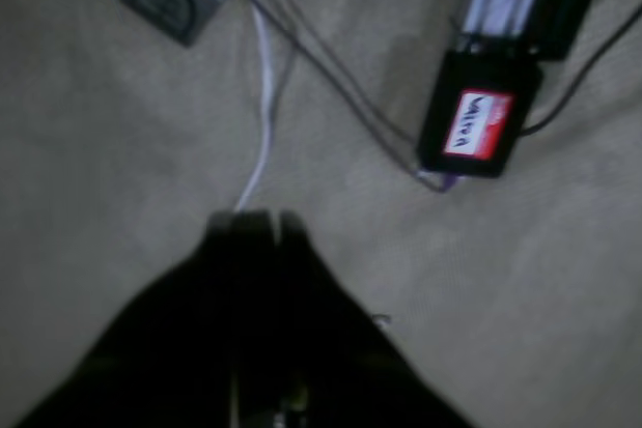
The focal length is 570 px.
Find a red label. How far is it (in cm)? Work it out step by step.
Location: (481, 122)
Opposite edges: (465, 158), (489, 90)
Size in the image = √((489 - 465)² + (158 - 90)²) = 72 px
Actual size ≈ 7.1 cm
Distance = focal length · actual size / size in the image = 570 · 7.1 / 72 = 56.2 cm
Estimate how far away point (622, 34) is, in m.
0.544
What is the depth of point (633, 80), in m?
0.573
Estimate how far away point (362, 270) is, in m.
0.771
